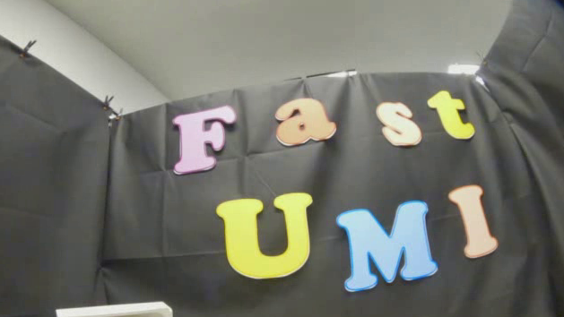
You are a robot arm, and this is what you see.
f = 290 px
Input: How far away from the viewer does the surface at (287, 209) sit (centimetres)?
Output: About 101.7 cm
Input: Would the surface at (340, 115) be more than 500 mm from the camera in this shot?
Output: Yes
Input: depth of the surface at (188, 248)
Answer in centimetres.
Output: About 97.2 cm
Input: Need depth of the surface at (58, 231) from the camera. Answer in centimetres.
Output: About 80.6 cm
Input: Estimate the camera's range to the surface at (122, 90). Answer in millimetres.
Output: About 2409 mm
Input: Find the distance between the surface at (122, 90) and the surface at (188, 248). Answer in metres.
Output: About 2.189 m
